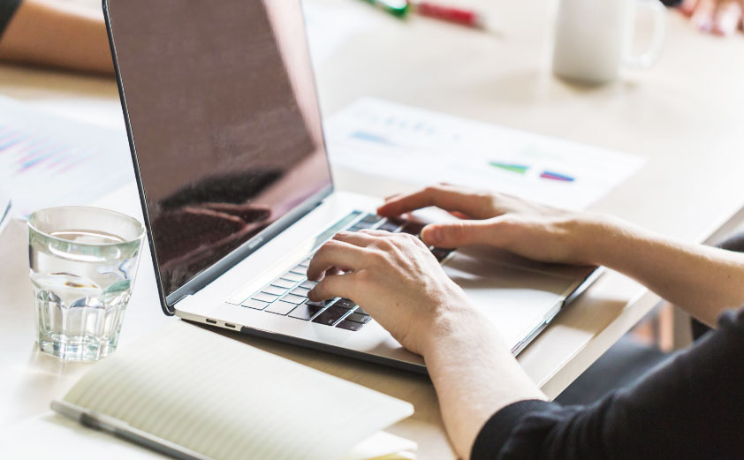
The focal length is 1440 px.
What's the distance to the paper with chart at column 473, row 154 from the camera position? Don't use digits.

one hundred twenty-seven centimetres

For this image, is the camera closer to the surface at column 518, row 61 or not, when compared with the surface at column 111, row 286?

no

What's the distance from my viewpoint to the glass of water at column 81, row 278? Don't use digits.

eighty-nine centimetres

